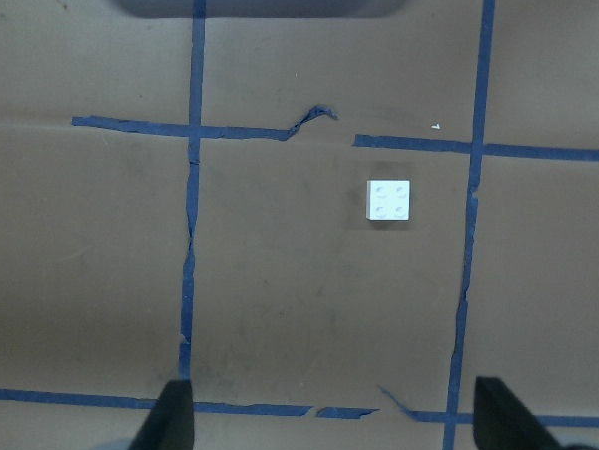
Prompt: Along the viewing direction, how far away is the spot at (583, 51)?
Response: 38.5 centimeters.

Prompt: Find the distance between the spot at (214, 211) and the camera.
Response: 39.3 centimeters.

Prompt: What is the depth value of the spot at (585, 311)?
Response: 40.4 centimeters.

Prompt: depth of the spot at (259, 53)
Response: 38.2 centimeters.

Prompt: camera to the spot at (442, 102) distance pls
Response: 38.7 centimeters.

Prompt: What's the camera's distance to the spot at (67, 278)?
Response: 39.6 centimeters.

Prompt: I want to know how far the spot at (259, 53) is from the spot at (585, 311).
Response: 35.9 centimeters.

